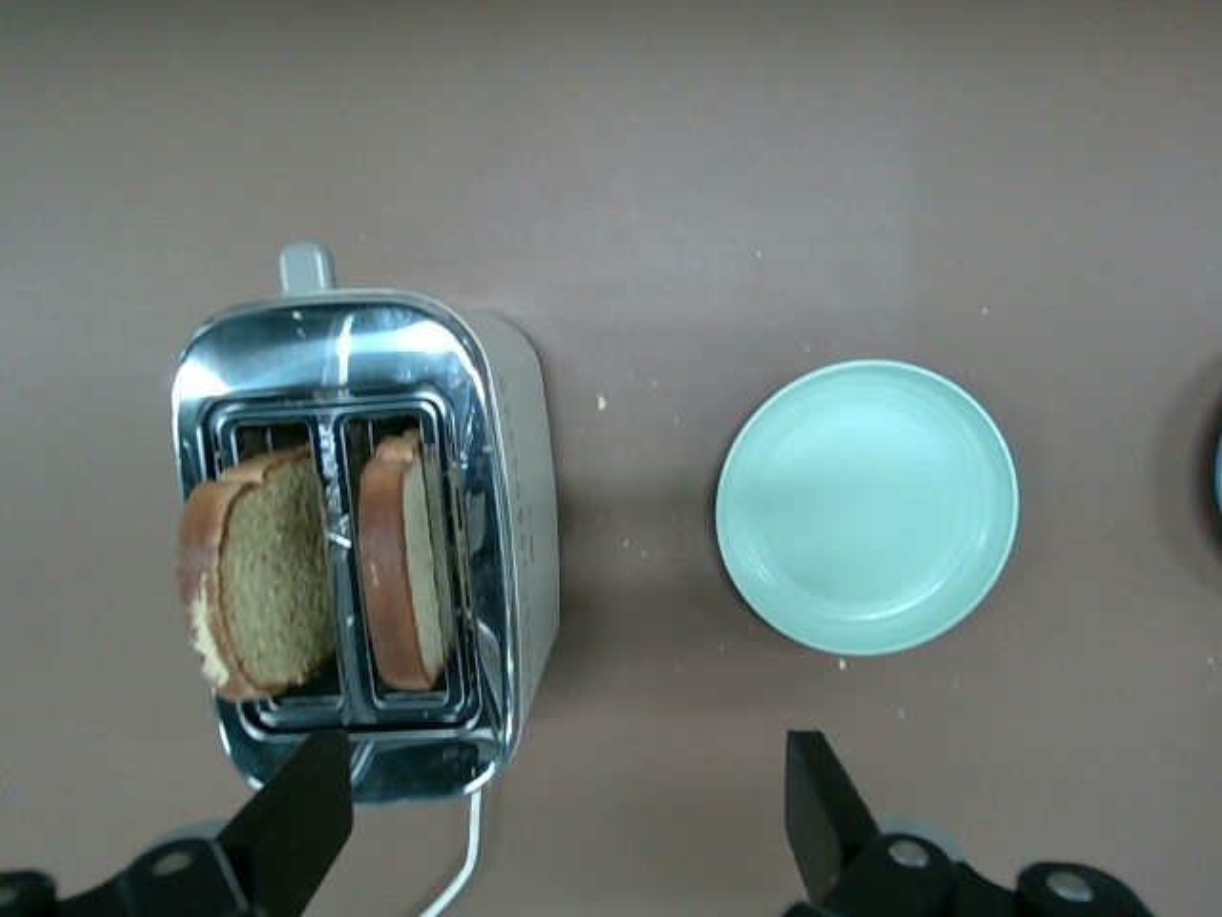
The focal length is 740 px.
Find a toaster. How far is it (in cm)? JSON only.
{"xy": [325, 367], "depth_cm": 32.9}
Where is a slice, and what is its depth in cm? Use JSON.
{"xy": [252, 543], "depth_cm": 31.7}
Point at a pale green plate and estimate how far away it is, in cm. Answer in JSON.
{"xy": [867, 491], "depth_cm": 50.6}
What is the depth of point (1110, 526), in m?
0.507
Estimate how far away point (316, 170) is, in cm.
49.7
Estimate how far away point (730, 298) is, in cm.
49.8
